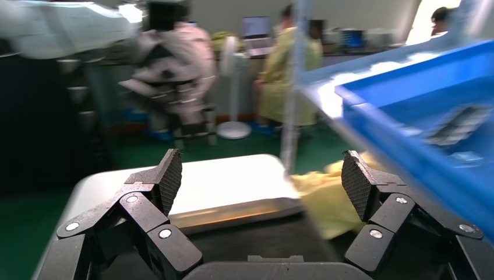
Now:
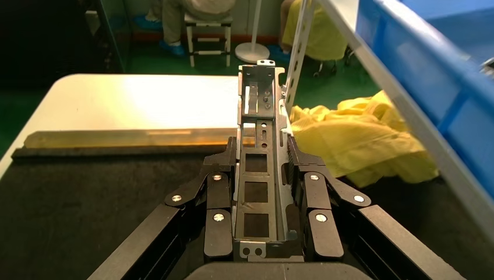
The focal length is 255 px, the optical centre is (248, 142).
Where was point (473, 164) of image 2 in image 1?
[444, 200]
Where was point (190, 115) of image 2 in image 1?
[209, 196]
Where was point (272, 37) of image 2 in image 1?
[247, 114]
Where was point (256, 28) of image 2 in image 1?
[235, 110]
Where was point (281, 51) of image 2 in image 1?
[258, 125]
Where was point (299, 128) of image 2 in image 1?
[305, 193]
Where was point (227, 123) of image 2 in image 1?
[243, 198]
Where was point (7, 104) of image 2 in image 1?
out of view
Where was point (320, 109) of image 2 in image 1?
[316, 174]
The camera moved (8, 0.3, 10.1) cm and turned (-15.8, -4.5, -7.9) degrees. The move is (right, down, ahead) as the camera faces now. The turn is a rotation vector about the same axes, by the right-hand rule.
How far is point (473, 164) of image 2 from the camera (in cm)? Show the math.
Match in image 1: (444, 200)
Lens distortion: small
Without the rotation = (444, 200) rotated by (15.8, 4.5, 7.9) degrees = (464, 159)
Disparity in x = 464 - 473 = -9 px, too small to triangulate
Depth: about 18.2 cm
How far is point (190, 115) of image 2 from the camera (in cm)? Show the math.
Match in image 1: (209, 196)
Lens distortion: small
Without the rotation = (209, 196) rotated by (15.8, 4.5, 7.9) degrees = (228, 121)
Disparity in x = 228 - 190 = 38 px
Pixels from centre = 228 - 248 = -20 px
Depth = (focal length * move right - pixels from centre * move ahead) / disparity = (255 * 8 - (-20) * 10.1) / 38 = (2040 - (-202)) / 38 = 2242 / 38 = 59.0 cm
